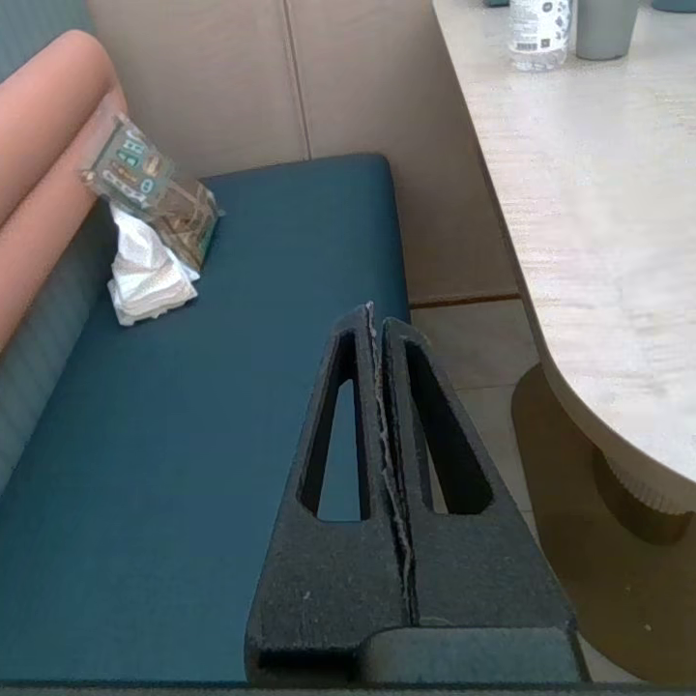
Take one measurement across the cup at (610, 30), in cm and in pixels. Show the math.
Actual size ≈ 6.3 cm
Edges: (577, 30), (632, 30)
Apparent size = 632 − 577 = 55 px
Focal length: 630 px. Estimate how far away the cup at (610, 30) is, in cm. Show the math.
Depth = focal length × actual size / apparent size = 630 × 6.3 / 55 = 72.2 cm
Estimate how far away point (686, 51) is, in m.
0.738
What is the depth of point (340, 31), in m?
1.311
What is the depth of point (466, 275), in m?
1.708
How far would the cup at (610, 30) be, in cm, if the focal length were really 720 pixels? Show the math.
Depth = focal length × actual size / apparent size = 720 × 6.3 / 55 = 82.5 cm
